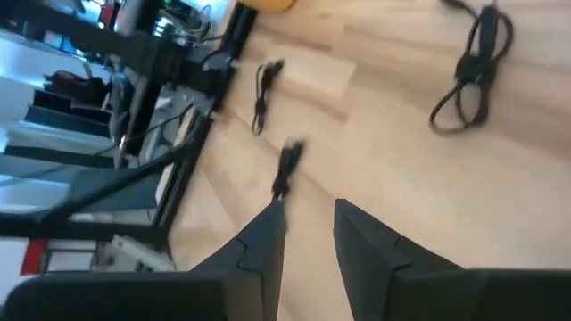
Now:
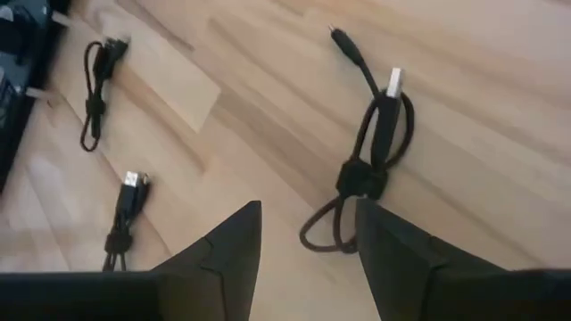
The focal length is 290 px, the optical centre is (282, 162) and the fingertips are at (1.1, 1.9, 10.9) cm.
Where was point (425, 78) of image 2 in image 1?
out of view
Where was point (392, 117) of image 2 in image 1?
[492, 22]
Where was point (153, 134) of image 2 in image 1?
[304, 110]
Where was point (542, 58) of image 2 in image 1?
out of view
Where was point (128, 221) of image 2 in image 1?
[286, 176]
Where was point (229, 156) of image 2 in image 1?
[366, 105]
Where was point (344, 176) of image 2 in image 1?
[460, 68]
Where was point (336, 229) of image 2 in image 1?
[459, 109]
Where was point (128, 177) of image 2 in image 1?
[288, 141]
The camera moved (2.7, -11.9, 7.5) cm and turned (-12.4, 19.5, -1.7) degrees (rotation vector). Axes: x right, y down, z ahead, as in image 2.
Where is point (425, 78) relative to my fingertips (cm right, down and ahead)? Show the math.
Same point in image 1: out of view, so can't triangulate
Estimated depth ~ 15.0 cm
Right of the camera = (x - centre x) * depth / focal length = (425 - 282) * 15.0 / 290 = 7.4 cm
Down from the camera = (y - centre y) * depth / focal length = (78 - 162) * 15.0 / 290 = -4.3 cm
Offset = (right, down, depth) - fingertips = (7.4, -4.3, 15.0) - (1.1, 1.9, 10.9) = (6.3, -6.2, 4.1) cm
Between the fingers? no
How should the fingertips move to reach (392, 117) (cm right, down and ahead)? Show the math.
Same point in image 1: (492, 22)
Lens distortion: small
Without the rotation = (492, 22) rotated by (12.4, -19.5, 1.7) degrees = (387, -27)
Shift in y = -27 - 117 = -144 px
Pixels from centre = -27 - 162 = -189 px
Depth = (focal length * move down - pixels from centre * move ahead) / shift = (290 * (-11.9) - (-189) * 7.5) / (-144) = (-3451 - (-1417.5)) / (-144) = -2033.5 / (-144) = 14.1 cm
Right of the camera = (x - centre x) * depth / focal length = (392 - 282) * 14.1 / 290 = 5.3 cm
Down from the camera = (y - centre y) * depth / focal length = (117 - 162) * 14.1 / 290 = -2.2 cm
Offset = (right, down, depth) - fingertips = (5.3, -2.2, 14.1) - (1.1, 1.9, 10.9) = (4.2, -4.1, 3.2) cm
Between the fingers? no
